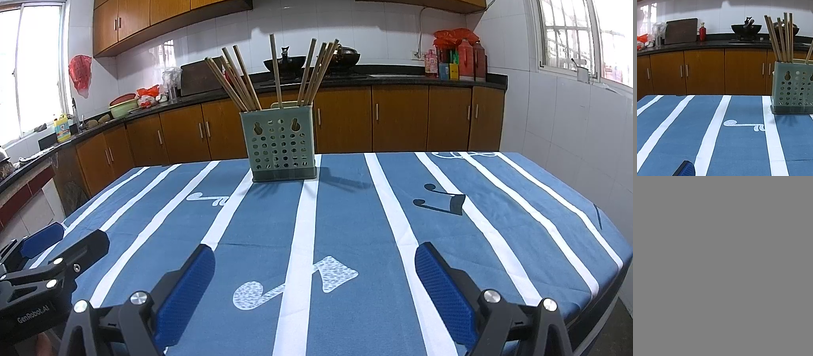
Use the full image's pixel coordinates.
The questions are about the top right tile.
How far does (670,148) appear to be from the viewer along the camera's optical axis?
32.2cm

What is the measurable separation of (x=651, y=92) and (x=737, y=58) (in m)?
0.940

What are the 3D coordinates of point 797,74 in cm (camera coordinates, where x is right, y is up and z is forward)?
(18.0, 3.7, 40.4)

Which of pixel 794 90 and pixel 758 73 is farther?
pixel 758 73

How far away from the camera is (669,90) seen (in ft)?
5.477

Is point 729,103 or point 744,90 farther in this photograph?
point 744,90

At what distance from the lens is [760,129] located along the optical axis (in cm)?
37.5

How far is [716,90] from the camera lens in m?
1.633

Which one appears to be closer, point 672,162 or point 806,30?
point 672,162

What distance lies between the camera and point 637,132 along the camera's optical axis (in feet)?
1.254

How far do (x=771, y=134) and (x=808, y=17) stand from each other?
201.3 centimetres

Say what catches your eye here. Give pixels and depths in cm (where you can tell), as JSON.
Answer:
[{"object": "black counter", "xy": [700, 44], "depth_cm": 158.3}, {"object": "green perforated utensil holder", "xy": [796, 89], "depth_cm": 41.9}, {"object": "stove", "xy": [746, 39]}]

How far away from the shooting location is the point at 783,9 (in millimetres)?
1861

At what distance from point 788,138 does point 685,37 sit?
193.6cm

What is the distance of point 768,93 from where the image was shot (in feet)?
5.232

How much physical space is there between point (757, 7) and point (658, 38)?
1252 mm

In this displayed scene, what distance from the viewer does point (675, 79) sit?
1.632 metres

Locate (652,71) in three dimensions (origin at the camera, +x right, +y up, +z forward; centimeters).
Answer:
(-73.3, 18.3, 162.6)
